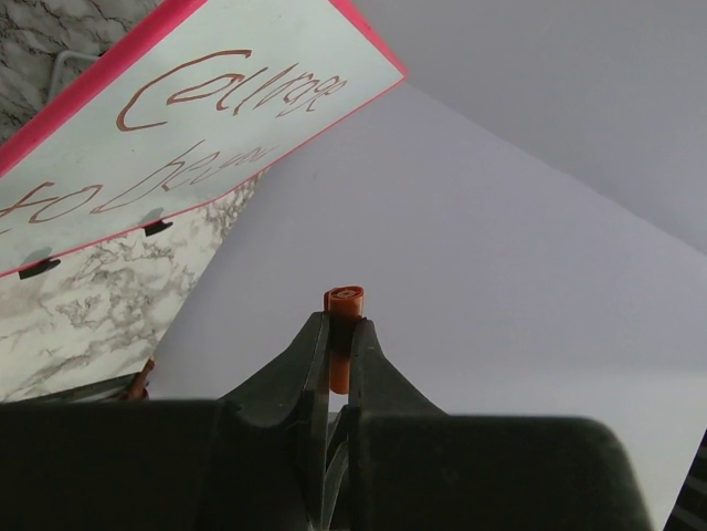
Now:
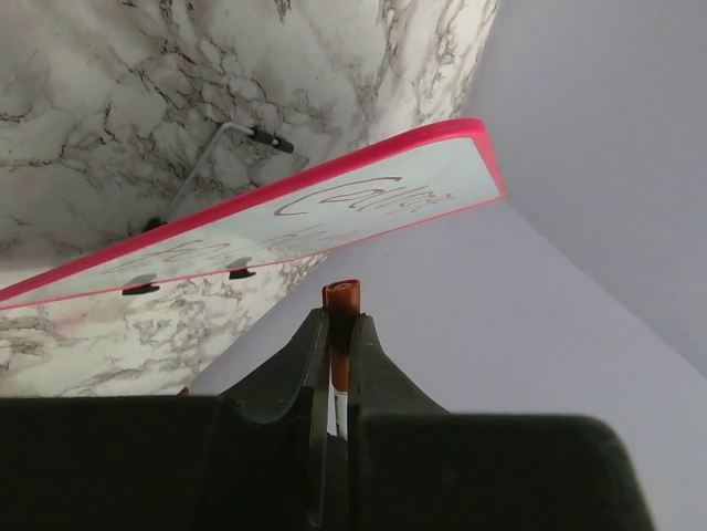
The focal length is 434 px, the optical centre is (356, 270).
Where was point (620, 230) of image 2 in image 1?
[534, 89]
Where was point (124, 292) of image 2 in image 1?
[21, 275]
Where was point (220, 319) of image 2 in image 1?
[158, 282]
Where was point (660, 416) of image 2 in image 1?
[602, 260]
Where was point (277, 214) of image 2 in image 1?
[123, 127]
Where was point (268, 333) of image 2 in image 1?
[217, 284]
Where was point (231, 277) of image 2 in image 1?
[147, 233]
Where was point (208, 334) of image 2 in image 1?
[151, 301]
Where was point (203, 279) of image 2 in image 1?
[118, 243]
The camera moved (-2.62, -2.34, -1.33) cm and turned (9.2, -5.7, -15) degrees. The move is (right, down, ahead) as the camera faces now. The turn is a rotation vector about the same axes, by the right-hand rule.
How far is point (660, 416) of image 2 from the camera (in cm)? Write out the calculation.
Match in image 1: (602, 260)
Lens distortion: small
With the camera's turn undone = (602, 260) rotated by (-9.2, 5.7, 15) degrees = (653, 407)
Disparity in y = 407 − 416 = -9 px, too small to triangulate
Estimated depth ≈ 79.2 cm
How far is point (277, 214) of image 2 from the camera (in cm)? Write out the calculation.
Match in image 1: (123, 127)
Lens distortion: small
With the camera's turn undone = (123, 127) rotated by (-9.2, 5.7, 15) degrees = (216, 160)
Disparity in x = 216 − 277 = -61 px
Pixels from centre = 216 − 356 = -140 px
Depth = (focal length × move right − pixels from centre × move ahead) / disparity = (434 × (-2.62) − (-140) × (-1.33)) / (-61) = (-1137.08 − 186.2) / (-61) = -1323.28 / (-61) = 21.7 cm
